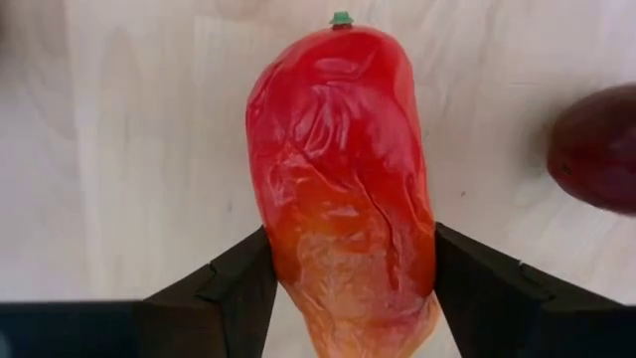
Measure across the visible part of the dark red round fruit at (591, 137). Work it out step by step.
Actual size: about 3.7 cm
Endpoints: (591, 94), (591, 204)
Size in pixels = 204 - 94 = 110 px
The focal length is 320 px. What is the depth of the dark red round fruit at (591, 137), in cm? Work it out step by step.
Depth = focal length * actual size / size in pixels = 320 * 3.7 / 110 = 10.8 cm
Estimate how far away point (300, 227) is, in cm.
8.3
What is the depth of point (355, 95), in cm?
7.6
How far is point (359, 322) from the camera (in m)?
0.089
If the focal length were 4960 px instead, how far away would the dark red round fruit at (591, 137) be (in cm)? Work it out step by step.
Depth = focal length * actual size / size in pixels = 4960 * 3.7 / 110 = 166.8 cm
